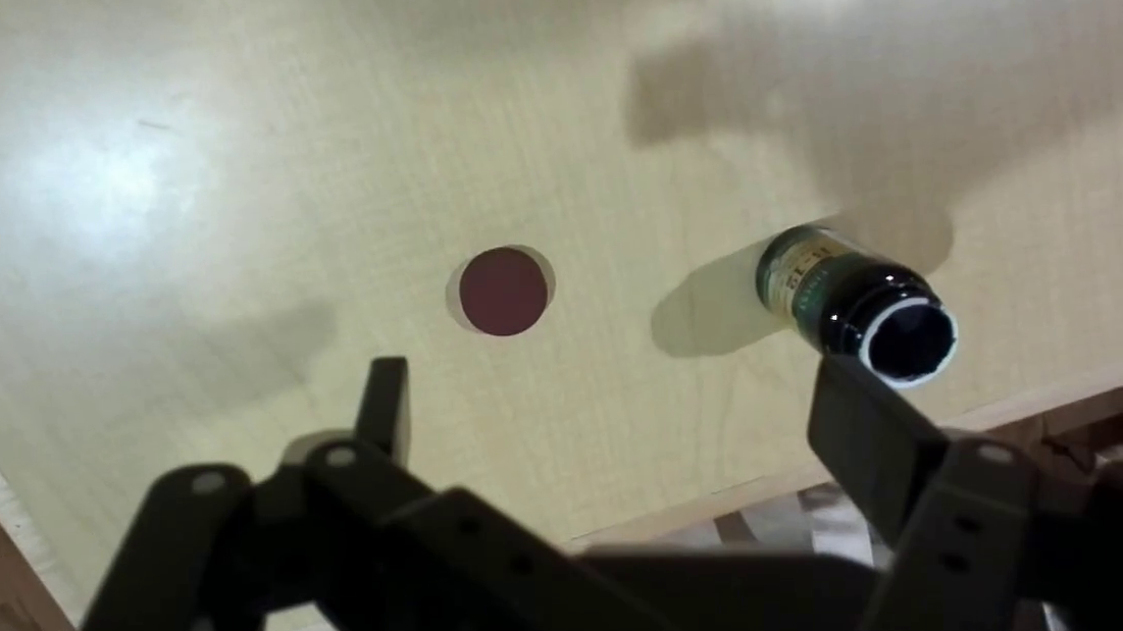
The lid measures 4 cm across.
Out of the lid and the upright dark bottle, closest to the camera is the upright dark bottle.
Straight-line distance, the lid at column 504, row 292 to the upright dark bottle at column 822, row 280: 13 cm.
